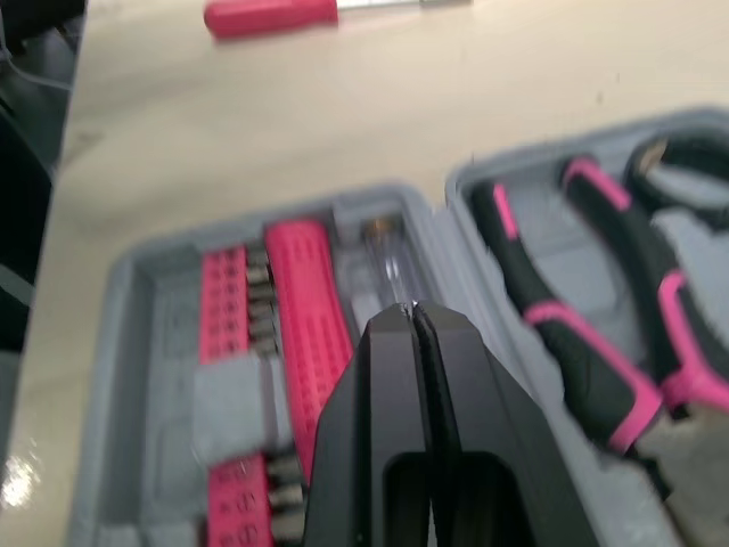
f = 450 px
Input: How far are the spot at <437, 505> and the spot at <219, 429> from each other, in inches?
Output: 3.3in
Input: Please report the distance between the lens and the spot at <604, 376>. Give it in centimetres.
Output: 12.3cm
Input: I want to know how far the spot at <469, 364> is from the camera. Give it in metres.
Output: 0.070m
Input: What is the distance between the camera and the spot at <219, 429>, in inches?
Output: 5.1in
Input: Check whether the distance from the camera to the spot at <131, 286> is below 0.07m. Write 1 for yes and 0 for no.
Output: 0
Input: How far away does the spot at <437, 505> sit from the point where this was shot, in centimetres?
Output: 6.3cm
